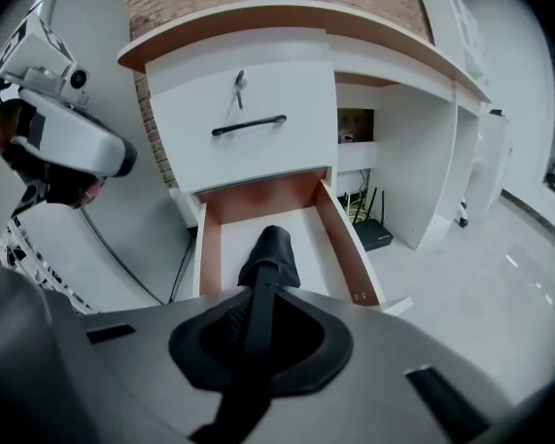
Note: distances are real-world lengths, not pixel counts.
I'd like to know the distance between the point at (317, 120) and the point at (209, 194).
25.8 cm
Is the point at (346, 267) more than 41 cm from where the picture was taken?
Nope
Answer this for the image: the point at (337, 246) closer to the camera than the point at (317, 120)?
Nope
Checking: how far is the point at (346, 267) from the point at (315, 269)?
6.9 cm
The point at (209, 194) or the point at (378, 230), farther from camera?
The point at (378, 230)
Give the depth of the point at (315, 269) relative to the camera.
32.9 cm
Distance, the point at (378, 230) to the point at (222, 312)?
85.3 cm
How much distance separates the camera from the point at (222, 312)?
7.0 cm
